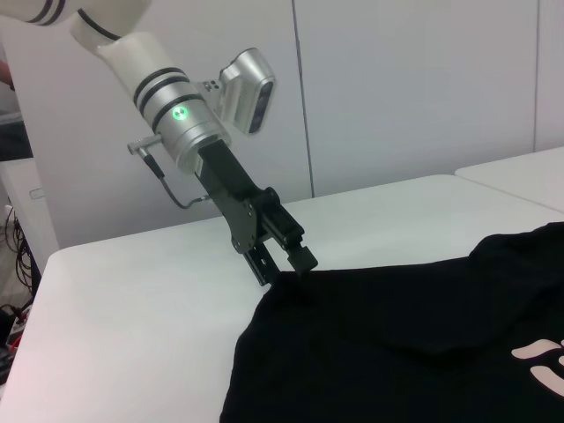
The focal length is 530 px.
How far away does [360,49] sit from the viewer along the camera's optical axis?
31.96 inches

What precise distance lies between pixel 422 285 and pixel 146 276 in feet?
1.000

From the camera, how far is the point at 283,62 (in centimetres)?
79.4

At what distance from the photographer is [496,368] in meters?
0.369

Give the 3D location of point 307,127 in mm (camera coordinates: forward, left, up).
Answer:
(834, -32, 134)

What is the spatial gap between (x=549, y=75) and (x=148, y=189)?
0.674 metres

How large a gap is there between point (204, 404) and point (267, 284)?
0.183 metres

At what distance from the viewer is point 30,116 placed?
741 mm

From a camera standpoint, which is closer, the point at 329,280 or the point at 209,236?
the point at 329,280

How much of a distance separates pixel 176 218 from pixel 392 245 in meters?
0.372

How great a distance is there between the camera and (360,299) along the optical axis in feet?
1.561

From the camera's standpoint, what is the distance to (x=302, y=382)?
0.376 metres

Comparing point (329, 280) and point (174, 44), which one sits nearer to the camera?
point (329, 280)

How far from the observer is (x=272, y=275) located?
51.2 cm

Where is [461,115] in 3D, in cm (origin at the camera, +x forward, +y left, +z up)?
(88.0, -28.5, 16.1)

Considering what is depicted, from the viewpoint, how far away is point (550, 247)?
21.23 inches

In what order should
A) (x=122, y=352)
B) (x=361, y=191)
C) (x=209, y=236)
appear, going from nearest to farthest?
(x=122, y=352)
(x=209, y=236)
(x=361, y=191)

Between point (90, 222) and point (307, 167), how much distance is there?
0.343m

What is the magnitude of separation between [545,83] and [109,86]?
68.9 cm

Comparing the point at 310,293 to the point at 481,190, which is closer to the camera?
the point at 310,293

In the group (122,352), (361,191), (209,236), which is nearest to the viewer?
(122,352)

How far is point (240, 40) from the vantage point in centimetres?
77.0

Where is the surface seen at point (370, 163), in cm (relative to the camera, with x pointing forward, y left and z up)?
(87.5, -13.7, 8.1)
